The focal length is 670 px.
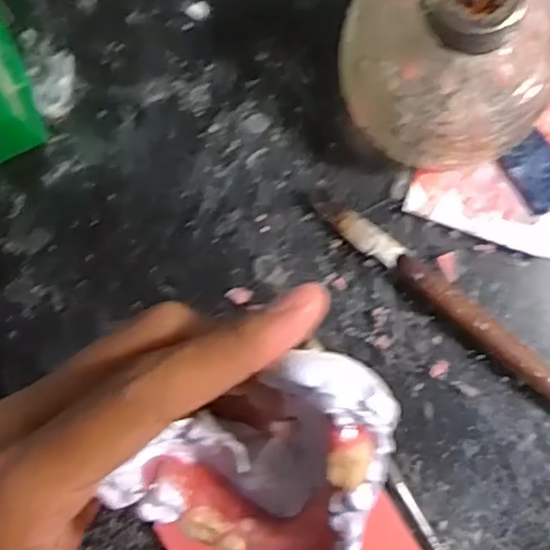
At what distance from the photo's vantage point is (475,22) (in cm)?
18.8

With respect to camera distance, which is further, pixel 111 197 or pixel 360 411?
pixel 111 197

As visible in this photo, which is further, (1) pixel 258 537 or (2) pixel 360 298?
(2) pixel 360 298

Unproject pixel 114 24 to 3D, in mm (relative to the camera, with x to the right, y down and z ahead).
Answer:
(-60, -95, 268)

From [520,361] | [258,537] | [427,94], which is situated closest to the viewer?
[258,537]

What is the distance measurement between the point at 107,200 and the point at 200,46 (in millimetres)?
69

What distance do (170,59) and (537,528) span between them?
0.231 meters

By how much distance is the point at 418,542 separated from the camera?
24.6 centimetres

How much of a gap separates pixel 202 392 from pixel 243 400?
24 millimetres

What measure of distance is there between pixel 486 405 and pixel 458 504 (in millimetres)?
40

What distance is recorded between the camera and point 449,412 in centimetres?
25.6

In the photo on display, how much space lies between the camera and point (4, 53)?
263mm

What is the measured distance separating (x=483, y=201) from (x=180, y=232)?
0.117 meters

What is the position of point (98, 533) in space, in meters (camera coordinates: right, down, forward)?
(-0.064, 0.096, 0.263)

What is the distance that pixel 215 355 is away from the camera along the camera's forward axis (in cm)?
14.4

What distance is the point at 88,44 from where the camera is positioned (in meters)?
0.268

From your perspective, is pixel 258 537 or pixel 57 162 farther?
pixel 57 162

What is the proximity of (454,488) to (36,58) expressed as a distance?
0.745ft

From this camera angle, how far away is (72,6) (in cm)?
26.9

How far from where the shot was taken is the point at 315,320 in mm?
149

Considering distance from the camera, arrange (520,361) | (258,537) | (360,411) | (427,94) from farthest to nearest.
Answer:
(520,361) → (427,94) → (258,537) → (360,411)

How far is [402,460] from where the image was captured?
255 millimetres

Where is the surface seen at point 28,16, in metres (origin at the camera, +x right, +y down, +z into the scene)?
(-0.091, -0.097, 0.268)
